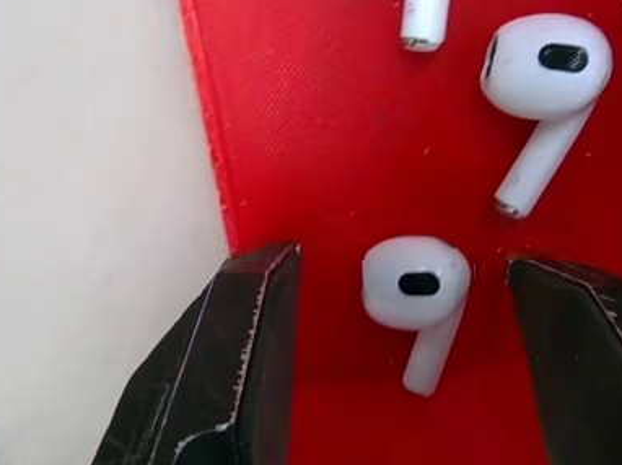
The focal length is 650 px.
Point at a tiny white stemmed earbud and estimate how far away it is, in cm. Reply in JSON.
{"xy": [414, 275], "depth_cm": 10.1}
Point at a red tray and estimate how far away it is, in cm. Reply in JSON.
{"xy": [354, 140], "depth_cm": 10.1}
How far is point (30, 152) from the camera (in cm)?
10.3
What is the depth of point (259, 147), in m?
0.101
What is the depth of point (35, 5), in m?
0.095
